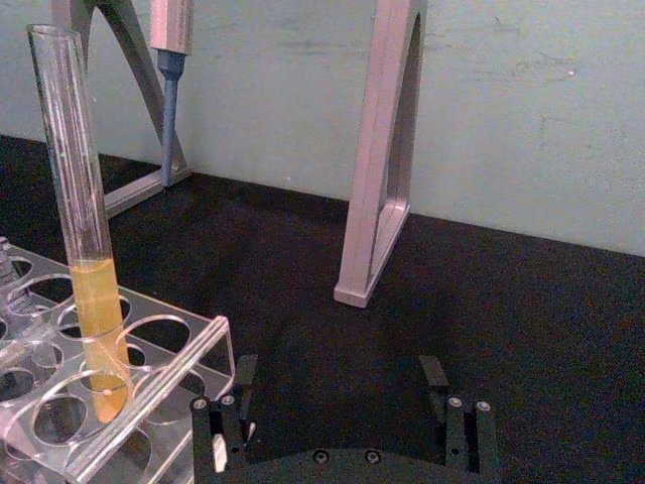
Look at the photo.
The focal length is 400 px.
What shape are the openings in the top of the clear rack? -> Round
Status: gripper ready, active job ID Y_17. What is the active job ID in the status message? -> The active job ID is Y_17.
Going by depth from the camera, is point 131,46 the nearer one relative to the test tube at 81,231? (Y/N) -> N.
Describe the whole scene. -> A glass test tube partly filled with yellow-orange liquid stands in a clear rack on the left, on a black surface. Behind it are the legs of a grey stand and a hanging pipette-like tool with a blue-grey tip, in front of a pale wall. The black jaws of a gripper reach in from the bottom edge.
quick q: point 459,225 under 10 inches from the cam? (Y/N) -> N.
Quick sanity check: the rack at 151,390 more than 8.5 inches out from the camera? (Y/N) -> N.
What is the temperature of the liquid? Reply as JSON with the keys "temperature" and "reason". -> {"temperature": null, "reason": "The photo can't show how warm or cold the liquid is."}
